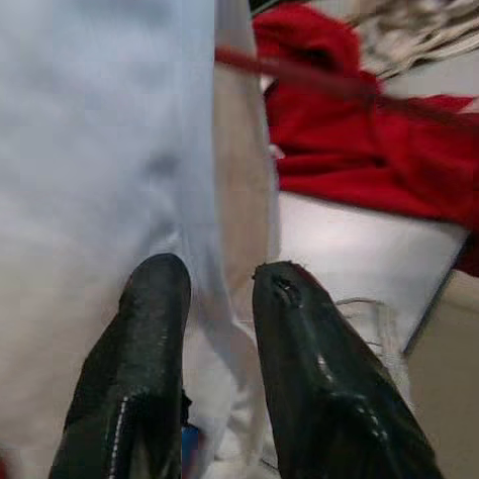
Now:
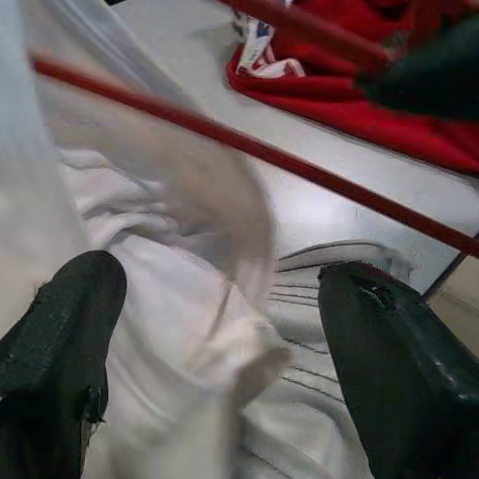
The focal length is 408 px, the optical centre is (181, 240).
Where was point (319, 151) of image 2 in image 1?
[315, 218]
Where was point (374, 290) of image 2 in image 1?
on the gripper
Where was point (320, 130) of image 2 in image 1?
[313, 200]
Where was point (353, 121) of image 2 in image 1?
[337, 189]
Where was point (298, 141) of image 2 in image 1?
[296, 213]
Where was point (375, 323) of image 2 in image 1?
on the gripper
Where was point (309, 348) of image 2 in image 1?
hidden
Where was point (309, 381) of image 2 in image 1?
hidden
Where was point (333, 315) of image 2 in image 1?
on the gripper
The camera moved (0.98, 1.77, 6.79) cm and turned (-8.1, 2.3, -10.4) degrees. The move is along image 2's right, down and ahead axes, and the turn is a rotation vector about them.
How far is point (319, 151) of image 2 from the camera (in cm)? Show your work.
In image 1: (315, 218)
Lens distortion: small
Corrected for the turn = (315, 218) rotated by (8.1, -2.3, 10.4) degrees = (306, 184)
Parallax in y = 184 - 151 = 33 px
Pixels from centre = 184 - 240 = -56 px
Depth = (focal length * move down - pixels from centre * move ahead) / parallax = (408 * 1.77 - (-56) * 6.79) / 33 = (722.16 - (-380.24)) / 33 = 1102.4 / 33 = 33.4 cm
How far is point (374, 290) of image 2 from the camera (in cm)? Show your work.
In image 1: it moves with the camera, so can't triangulate
Depth: about 7.8 cm
